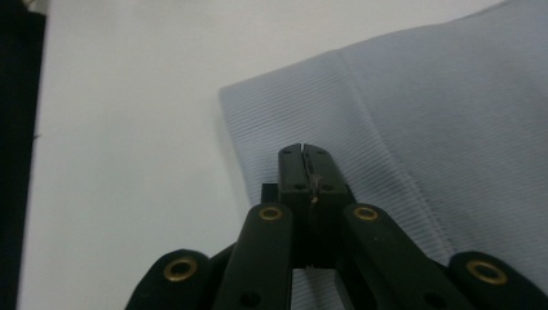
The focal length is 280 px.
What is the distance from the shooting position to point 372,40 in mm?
152

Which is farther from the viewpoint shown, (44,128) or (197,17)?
(197,17)

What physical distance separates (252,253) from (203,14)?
16.6cm

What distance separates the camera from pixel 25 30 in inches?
7.26

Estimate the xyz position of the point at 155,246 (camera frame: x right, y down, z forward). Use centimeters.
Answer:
(-4.9, 3.8, 11.7)

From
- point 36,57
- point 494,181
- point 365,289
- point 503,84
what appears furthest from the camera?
point 36,57

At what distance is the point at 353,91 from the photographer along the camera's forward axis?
0.126 meters

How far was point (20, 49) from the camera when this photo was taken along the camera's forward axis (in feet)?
0.579

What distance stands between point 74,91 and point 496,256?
20.7 centimetres

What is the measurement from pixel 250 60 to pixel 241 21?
33mm

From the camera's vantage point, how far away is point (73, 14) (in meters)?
0.187

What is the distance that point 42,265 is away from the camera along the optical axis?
0.385 ft

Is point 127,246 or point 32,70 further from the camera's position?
point 32,70

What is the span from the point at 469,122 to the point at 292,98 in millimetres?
72

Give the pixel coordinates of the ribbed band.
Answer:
(362, 155)

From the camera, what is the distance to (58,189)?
0.132 m

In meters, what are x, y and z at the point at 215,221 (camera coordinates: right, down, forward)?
(-0.025, 0.029, 0.120)

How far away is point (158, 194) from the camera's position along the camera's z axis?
0.417 ft
